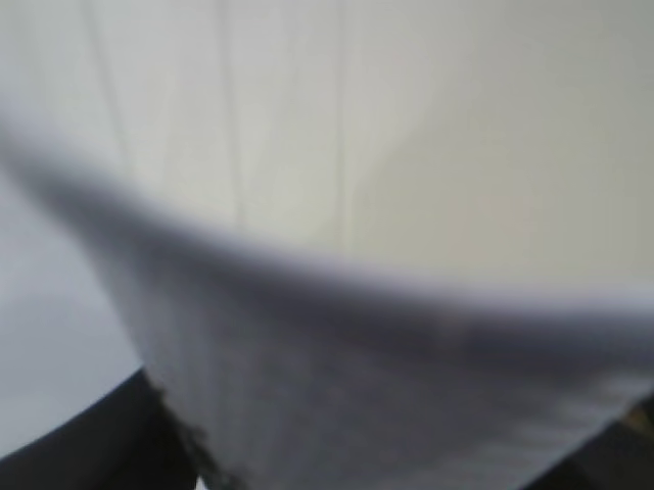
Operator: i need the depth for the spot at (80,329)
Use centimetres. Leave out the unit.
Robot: 34.6
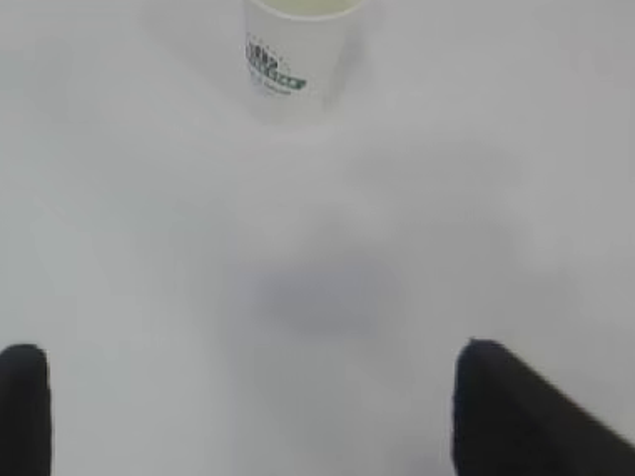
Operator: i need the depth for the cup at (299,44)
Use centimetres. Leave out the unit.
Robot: 44.8
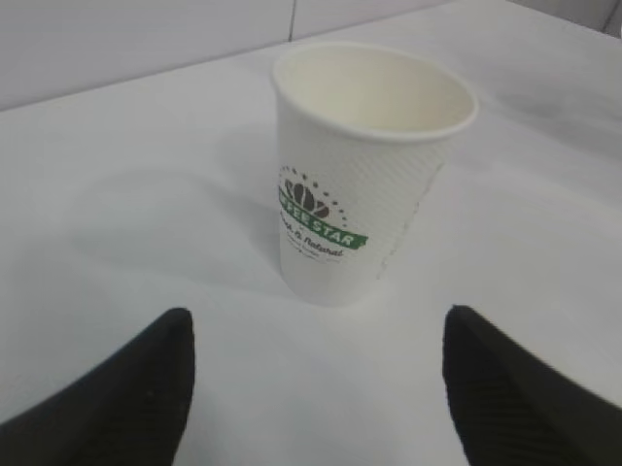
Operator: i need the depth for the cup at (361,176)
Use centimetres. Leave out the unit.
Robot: 18.8
